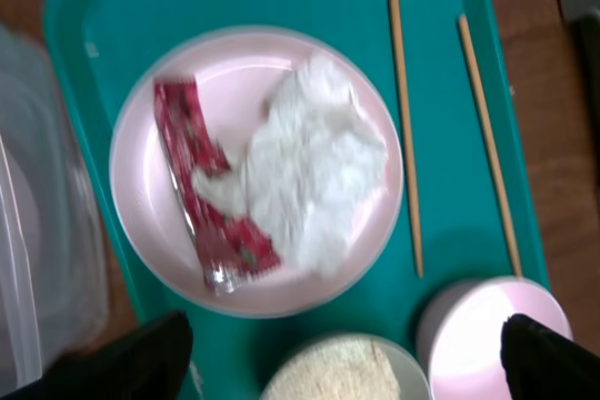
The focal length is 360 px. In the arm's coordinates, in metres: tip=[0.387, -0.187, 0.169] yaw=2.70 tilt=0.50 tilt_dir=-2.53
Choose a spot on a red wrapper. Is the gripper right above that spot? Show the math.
Red wrapper: at (238, 256)
Where the gripper would land: (287, 246)
Offset right in the picture ≈ -0.031 m
Offset up in the picture ≈ -0.006 m
Picture right, in the arm's axes = (cos(yaw), sin(yaw)) = (cos(2.70), sin(2.70)) = (-0.904, 0.427)
Picture up, in the arm's axes = (-sin(yaw), cos(yaw)) = (-0.427, -0.904)
Move = offset right × picture right + offset up × picture up = -0.031 × (-0.904, 0.427) + (-0.006) × (-0.427, -0.904) = (0.031, -0.008) m
Goal = tip + move = (0.387, -0.187) + (0.031, -0.008) = (0.418, -0.195) m
Length of the move = √(0.031² + (-0.008)²) = 0.032 m
Lined up (within 0.02 m)? 0.032 ≥ 0.02, so no
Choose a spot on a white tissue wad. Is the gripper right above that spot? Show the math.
White tissue wad: at (299, 182)
Where the gripper would land: (287, 246)
Offset right in the picture ≈ 0.009 m
Offset up in the picture ≈ 0.043 m
Picture right, in the arm's axes = (cos(yaw), sin(yaw)) = (cos(2.70), sin(2.70)) = (-0.904, 0.427)
Picture up, in the arm's axes = (-sin(yaw), cos(yaw)) = (-0.427, -0.904)
Move = offset right × picture right + offset up × picture up = 0.009 × (-0.904, 0.427) + 0.043 × (-0.427, -0.904) = (-0.026, -0.035) m
Goal = tip + move = (0.387, -0.187) + (-0.026, -0.035) = (0.361, -0.222) m
Length of the move = √((-0.026)² + (-0.035)²) = 0.044 m
Lined up (within 0.02 m)? 0.044 ≥ 0.02, so no
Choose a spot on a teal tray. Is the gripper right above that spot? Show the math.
Teal tray: at (109, 35)
Where the gripper would land: (287, 246)
Offset right in the picture ≈ -0.111 m
Offset up in the picture ≈ 0.136 m
Picture right, in the arm's axes = (cos(yaw), sin(yaw)) = (cos(2.70), sin(2.70)) = (-0.904, 0.427)
Picture up, in the arm's axes = (-sin(yaw), cos(yaw)) = (-0.427, -0.904)
Move = offset right × picture right + offset up × picture up = -0.111 × (-0.904, 0.427) + 0.136 × (-0.427, -0.904) = (0.042, -0.170) m
Goal = tip + move = (0.387, -0.187) + (0.042, -0.170) = (0.429, -0.357) m
Length of the move = √(0.042² + (-0.170)²) = 0.175 m
Lined up (within 0.02 m)? 0.175 ≥ 0.02, so no
